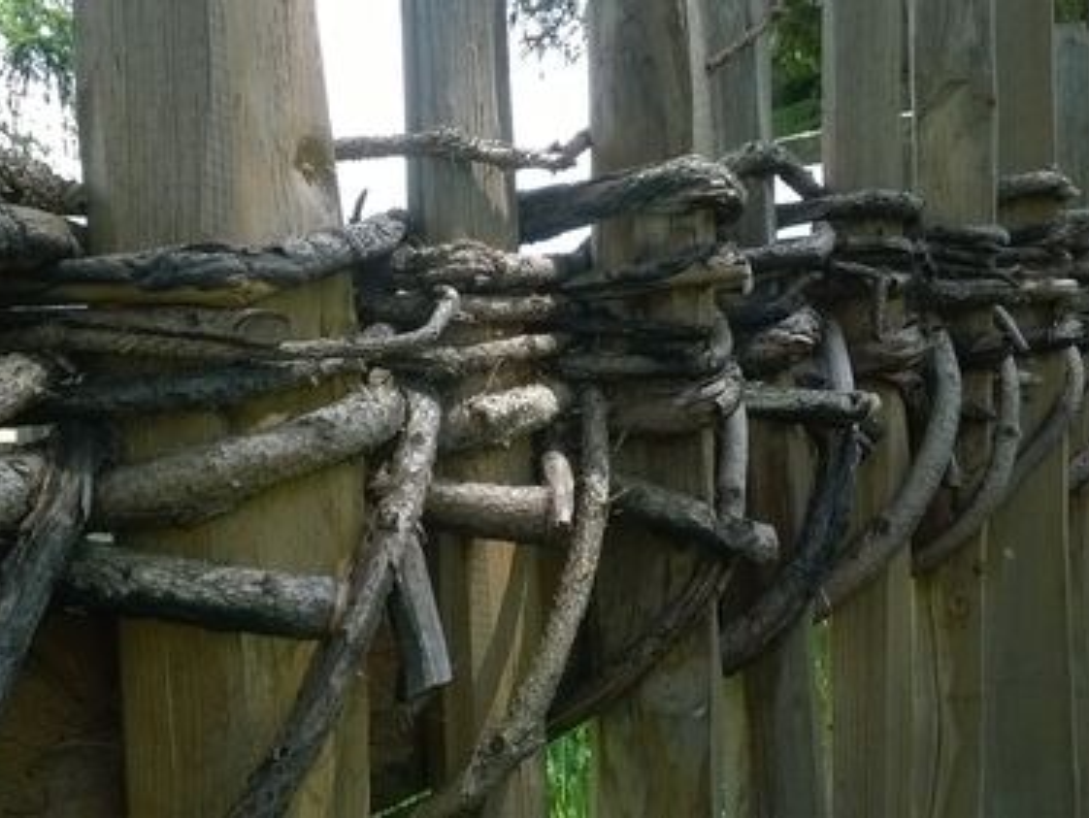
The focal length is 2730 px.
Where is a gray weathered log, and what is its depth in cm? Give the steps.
Position in the image: (356, 618)
Edge pixels: (266, 813), (438, 406)
Size in pixels = sqrt((438 - 266)**2 + (813 - 406)**2) = 442 px
Real size ~ 23.0 cm
Distance from the camera = focal length * real size / size in pixels = 2730 * 23.0 / 442 = 142.1 cm
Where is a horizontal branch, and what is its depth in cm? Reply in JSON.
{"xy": [211, 269], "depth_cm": 138.3}
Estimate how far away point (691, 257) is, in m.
1.747
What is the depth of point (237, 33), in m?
1.427
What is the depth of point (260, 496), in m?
1.426
